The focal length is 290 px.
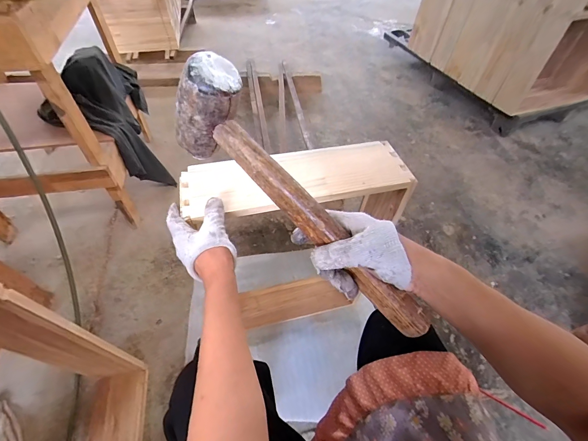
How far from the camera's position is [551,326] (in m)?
0.282

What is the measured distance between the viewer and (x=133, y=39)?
1.582 m

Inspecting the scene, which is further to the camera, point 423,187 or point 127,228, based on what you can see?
point 423,187

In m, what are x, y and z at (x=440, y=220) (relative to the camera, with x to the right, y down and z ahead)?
(0.608, 0.001, 1.183)

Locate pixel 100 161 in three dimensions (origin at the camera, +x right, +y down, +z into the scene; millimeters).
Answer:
(-560, -171, 827)

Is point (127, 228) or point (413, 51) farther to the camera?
point (413, 51)

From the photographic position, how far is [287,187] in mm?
292

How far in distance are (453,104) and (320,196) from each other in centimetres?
166.0

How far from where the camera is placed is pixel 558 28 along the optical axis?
3.373ft

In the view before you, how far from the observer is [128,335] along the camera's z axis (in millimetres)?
843

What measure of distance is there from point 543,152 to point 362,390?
1.910 m

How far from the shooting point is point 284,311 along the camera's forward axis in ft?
2.827

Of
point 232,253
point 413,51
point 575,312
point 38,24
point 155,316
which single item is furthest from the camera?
point 413,51

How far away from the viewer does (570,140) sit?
1.807m

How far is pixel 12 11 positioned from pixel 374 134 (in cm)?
134.3

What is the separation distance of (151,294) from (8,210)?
2.073ft

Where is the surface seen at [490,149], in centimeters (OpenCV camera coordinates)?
(109.4, -39.7, 158.8)

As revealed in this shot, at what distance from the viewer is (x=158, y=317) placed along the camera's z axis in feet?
2.841

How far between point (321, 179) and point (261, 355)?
575mm

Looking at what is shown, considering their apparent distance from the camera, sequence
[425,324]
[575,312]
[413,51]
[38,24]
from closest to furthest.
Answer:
[425,324] < [38,24] < [575,312] < [413,51]

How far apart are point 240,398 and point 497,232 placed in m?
1.279

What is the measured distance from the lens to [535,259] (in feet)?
3.678

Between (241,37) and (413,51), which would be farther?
(241,37)
